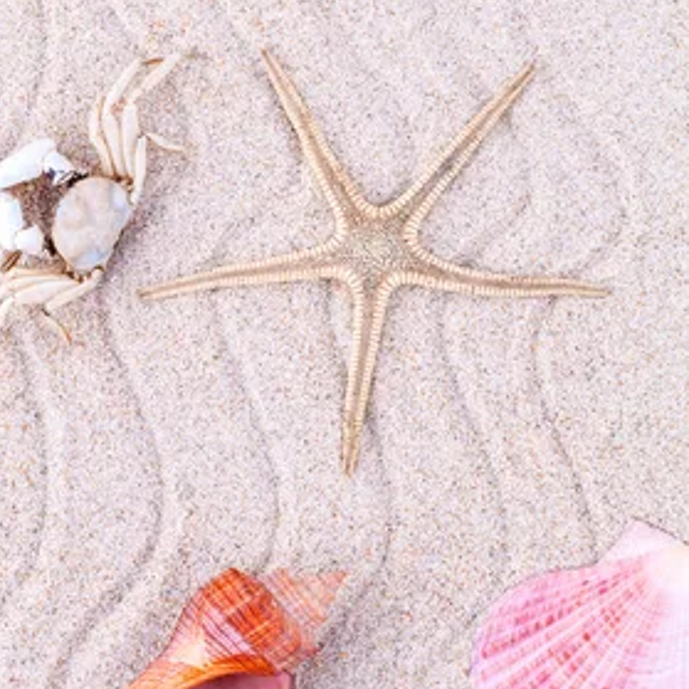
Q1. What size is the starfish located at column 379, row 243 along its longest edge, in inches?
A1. 4.7in

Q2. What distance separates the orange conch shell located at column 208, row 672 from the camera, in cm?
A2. 69.1cm

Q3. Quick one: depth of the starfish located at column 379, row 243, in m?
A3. 0.715m

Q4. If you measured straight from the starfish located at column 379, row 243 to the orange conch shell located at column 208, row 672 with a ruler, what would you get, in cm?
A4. 12.7cm

